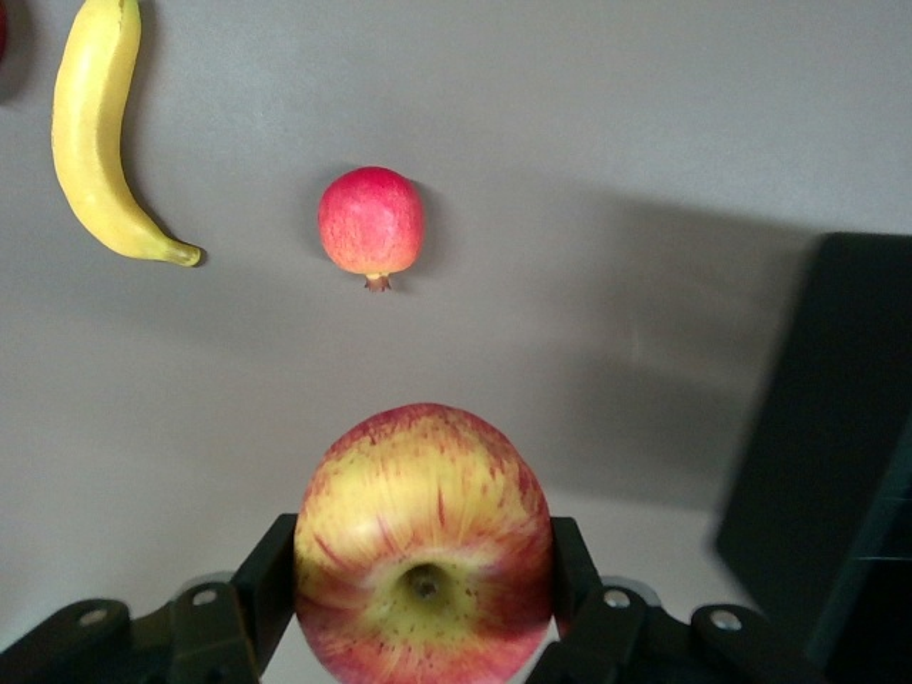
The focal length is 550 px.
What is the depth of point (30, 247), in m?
0.44
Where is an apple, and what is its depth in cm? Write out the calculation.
Position in the image: (422, 533)
Endpoints: (294, 543), (552, 543)
Apparent size = 552 − 294 = 258 px
True size ≈ 6.2 cm
Distance = focal length × true size ÷ apparent size = 550 × 6.2 ÷ 258 = 13.2 cm
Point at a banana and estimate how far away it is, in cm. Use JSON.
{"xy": [103, 43], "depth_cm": 37.0}
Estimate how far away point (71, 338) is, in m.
0.46
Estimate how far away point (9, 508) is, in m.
0.51
